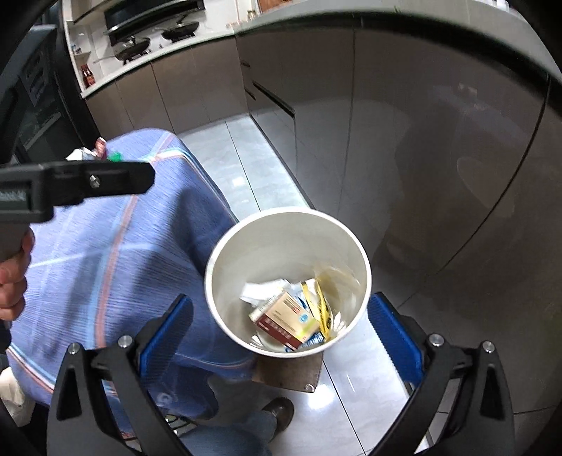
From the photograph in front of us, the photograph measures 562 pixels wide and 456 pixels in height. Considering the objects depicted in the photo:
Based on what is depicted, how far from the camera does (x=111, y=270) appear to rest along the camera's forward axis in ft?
0.48

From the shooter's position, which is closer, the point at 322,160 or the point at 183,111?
the point at 322,160

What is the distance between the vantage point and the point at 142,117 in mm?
1300

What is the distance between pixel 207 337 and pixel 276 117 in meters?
0.97

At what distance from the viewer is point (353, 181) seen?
49.9cm

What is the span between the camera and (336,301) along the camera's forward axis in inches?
14.76

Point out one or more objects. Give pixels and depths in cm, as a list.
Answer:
- brown box (284, 321): 33.0 cm
- round white plastic bin (245, 245): 31.5 cm
- white crumpled tissue (261, 289): 35.6 cm

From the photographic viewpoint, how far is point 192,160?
282 mm

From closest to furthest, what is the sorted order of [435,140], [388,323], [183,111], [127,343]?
1. [127,343]
2. [388,323]
3. [435,140]
4. [183,111]

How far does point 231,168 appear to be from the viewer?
118.6 cm

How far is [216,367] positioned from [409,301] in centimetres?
40.2

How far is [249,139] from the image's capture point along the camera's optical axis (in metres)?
1.38

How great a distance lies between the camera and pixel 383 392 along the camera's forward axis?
0.46 meters

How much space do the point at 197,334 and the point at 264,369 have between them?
0.24 m

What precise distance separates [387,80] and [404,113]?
6.4cm

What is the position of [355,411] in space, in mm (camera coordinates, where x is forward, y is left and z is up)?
(446, -222, -547)

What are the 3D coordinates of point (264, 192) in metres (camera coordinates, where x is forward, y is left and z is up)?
(1.029, 0.077, 0.171)

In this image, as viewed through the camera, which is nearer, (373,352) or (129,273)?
(129,273)
